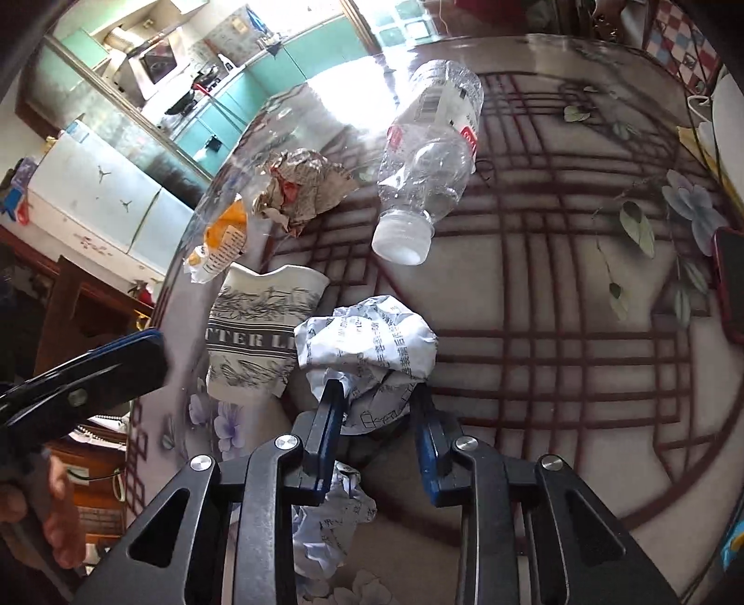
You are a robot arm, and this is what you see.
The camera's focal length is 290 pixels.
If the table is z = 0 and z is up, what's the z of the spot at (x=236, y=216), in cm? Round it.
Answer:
3 cm
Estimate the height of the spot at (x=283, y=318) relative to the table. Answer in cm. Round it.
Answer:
3 cm
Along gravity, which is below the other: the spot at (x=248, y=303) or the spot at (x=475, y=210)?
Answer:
the spot at (x=475, y=210)
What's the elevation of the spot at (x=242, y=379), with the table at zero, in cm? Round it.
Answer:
4 cm
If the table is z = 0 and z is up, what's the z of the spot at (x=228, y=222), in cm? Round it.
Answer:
3 cm
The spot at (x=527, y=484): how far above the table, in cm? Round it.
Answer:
6 cm
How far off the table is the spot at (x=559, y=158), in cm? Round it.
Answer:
0 cm
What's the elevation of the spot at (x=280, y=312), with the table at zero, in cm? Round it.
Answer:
3 cm
